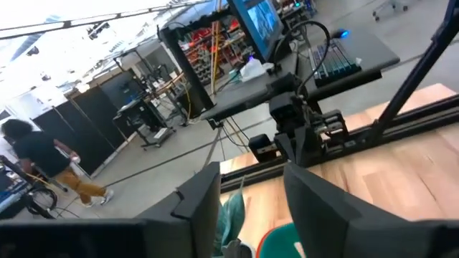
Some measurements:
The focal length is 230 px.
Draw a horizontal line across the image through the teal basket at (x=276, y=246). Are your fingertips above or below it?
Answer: above
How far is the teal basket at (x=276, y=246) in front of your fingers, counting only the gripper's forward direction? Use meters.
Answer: about 0.223 m
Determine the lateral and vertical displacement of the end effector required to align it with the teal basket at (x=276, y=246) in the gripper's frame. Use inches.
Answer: 2.8 in to the right; 11.1 in down
